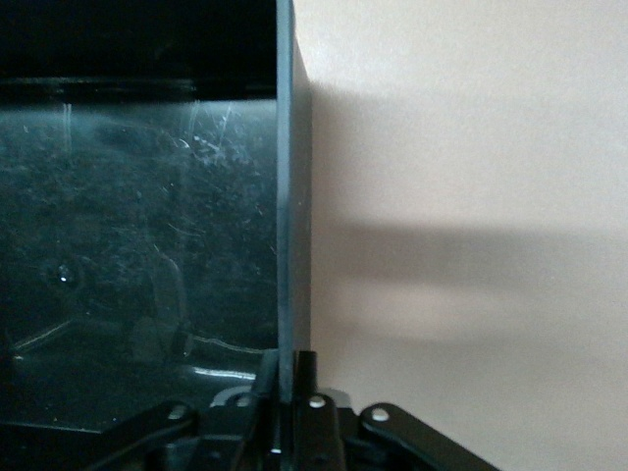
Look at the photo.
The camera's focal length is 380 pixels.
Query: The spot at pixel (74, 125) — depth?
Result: 20.7 centimetres
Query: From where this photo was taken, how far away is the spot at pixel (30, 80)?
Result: 20.6 centimetres
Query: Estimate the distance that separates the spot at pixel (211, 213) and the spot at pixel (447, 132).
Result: 13.1 centimetres
